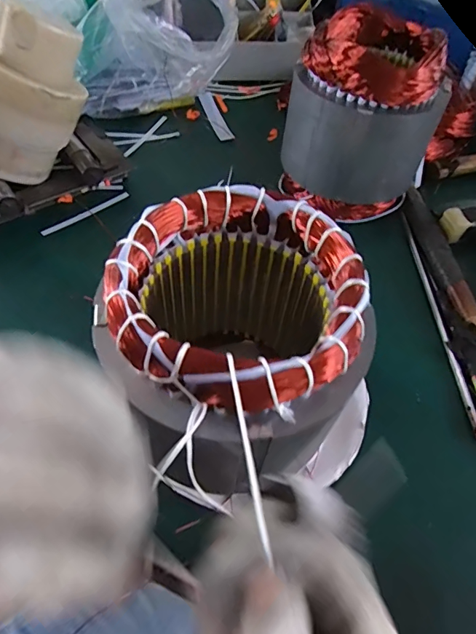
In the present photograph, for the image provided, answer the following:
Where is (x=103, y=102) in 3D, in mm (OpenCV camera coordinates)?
(-183, -291, 602)

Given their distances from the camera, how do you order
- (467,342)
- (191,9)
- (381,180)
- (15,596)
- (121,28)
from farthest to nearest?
(191,9), (121,28), (381,180), (467,342), (15,596)

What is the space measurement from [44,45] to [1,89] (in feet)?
0.18

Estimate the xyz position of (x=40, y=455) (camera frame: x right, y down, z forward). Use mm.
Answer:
(-55, 39, 121)

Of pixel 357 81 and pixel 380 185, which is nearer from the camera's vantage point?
pixel 357 81

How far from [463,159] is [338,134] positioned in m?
0.23

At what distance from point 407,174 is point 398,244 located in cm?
7.7

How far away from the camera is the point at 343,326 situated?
0.21 meters

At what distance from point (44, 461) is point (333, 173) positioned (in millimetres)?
431

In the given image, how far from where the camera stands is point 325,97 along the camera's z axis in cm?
43.5

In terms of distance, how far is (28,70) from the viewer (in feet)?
1.35

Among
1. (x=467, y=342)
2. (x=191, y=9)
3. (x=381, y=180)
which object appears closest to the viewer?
(x=467, y=342)

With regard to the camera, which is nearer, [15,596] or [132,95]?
[15,596]

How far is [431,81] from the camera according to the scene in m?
0.42

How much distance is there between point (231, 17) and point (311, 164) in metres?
0.28

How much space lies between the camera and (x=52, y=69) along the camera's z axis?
16.70 inches

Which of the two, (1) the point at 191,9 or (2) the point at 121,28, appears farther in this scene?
(1) the point at 191,9

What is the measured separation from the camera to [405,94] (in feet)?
1.38

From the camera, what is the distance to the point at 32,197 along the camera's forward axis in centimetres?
47.2

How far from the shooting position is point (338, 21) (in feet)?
1.47

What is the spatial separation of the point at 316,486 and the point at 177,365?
3.00 inches

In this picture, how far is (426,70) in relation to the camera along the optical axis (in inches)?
16.28

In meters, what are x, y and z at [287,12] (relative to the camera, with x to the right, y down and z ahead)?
(0.074, -0.457, 0.672)
